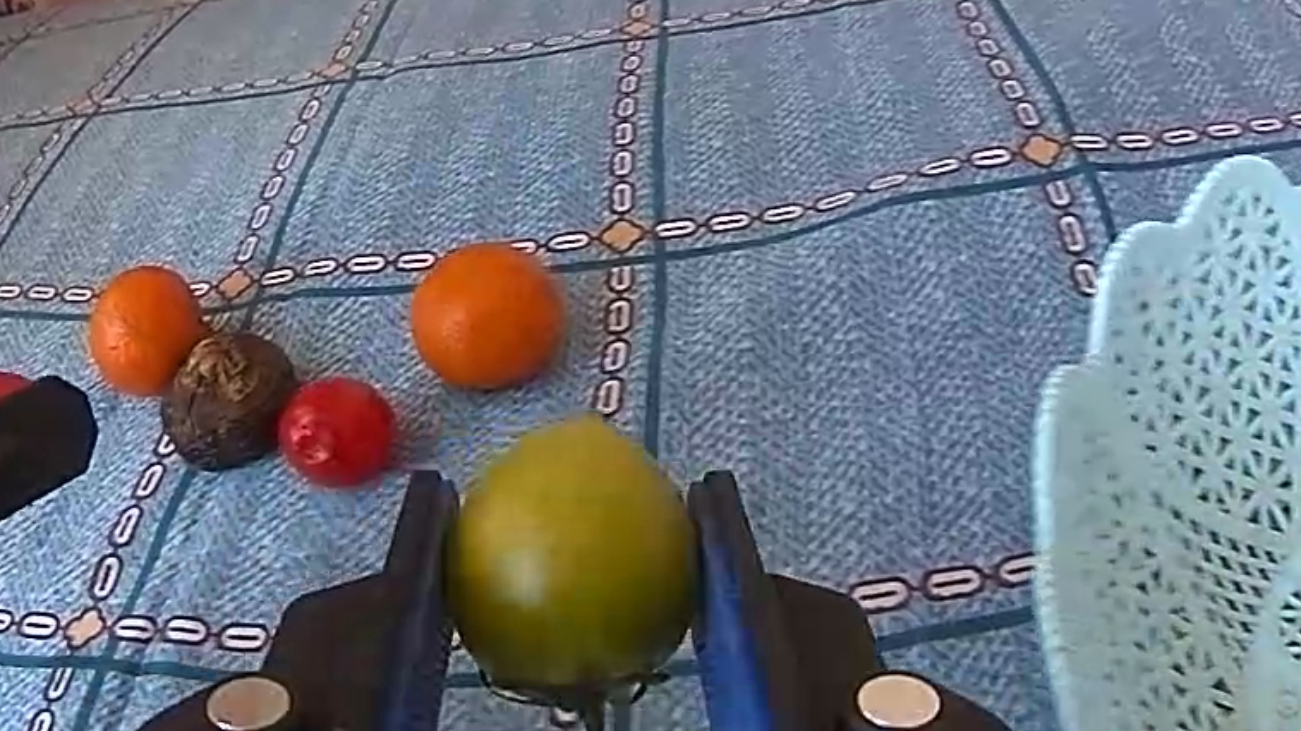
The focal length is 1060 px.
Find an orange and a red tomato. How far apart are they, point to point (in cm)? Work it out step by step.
Orange: pixel (484, 306), depth ≈ 26.1 cm
Red tomato: pixel (332, 431), depth ≈ 24.8 cm
Gap in the image plane ≈ 4.7 cm
Depth gap = 26.1 - 24.8 = 1.3 cm
Total distance = √(gap in the image plane² + depth gap²) = √(4.7² + 1.3²) = 4.9 cm
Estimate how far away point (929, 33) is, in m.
0.36
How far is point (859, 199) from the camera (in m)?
0.29
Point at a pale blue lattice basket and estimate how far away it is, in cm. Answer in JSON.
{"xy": [1265, 570], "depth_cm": 16.8}
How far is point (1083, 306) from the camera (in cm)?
24.4
